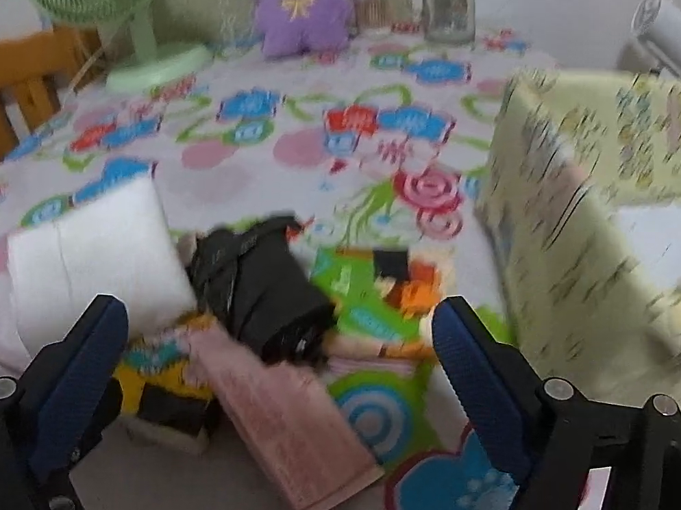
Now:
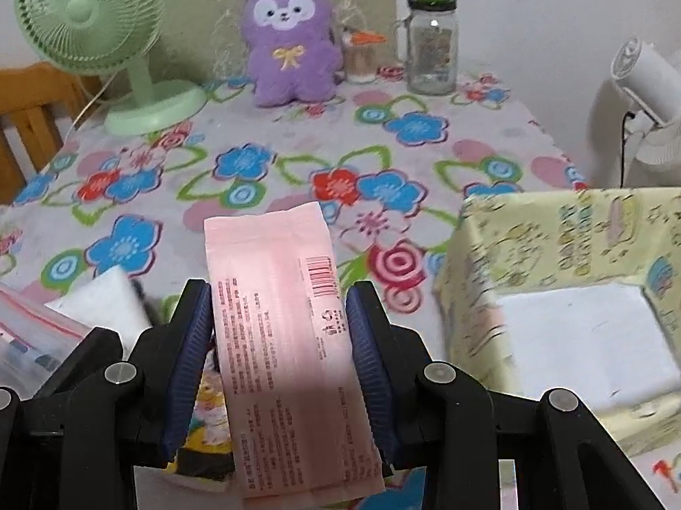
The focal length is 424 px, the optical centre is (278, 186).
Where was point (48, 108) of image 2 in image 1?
[50, 79]
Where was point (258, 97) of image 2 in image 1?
[267, 50]
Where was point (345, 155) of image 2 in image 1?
[361, 94]
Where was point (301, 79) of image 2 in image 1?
[311, 28]
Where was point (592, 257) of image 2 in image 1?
[654, 164]
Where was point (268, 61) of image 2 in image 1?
[276, 12]
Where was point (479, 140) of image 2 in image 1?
[505, 80]
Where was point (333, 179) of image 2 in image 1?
[349, 114]
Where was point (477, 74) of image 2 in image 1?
[495, 29]
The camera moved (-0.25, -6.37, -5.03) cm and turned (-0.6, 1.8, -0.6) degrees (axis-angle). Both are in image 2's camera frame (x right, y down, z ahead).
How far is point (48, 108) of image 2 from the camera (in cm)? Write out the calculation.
Same point in image 1: (50, 79)
Lens distortion: too large to triangulate
Depth ≈ 77.5 cm
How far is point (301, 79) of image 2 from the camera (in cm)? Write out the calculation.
Same point in image 1: (311, 28)
Lens distortion: too large to triangulate
Depth ≈ 58.5 cm
